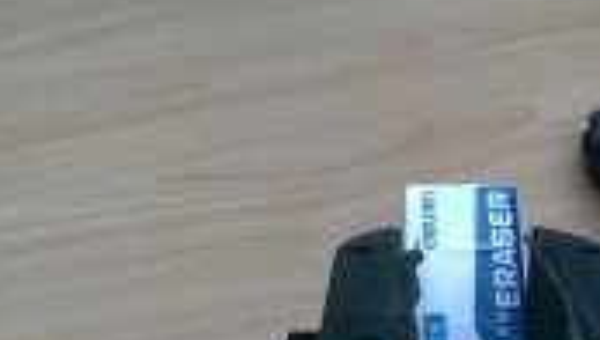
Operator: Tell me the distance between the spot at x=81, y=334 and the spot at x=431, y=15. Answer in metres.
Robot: 0.219 meters.
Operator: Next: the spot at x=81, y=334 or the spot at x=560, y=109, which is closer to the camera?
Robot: The spot at x=81, y=334.
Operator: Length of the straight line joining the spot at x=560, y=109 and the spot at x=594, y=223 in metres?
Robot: 0.066 meters.
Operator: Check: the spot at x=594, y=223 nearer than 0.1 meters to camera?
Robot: No.
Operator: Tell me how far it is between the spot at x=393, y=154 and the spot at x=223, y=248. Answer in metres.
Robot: 0.073 meters.
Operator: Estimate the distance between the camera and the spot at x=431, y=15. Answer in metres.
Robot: 0.353 meters.
